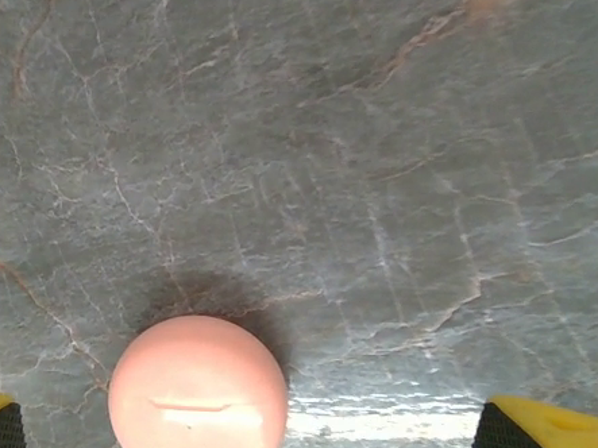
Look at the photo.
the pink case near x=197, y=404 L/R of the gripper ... left
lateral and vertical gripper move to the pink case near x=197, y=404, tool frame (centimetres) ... 1.3 left, 2.8 down
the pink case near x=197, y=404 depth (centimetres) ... 13.5
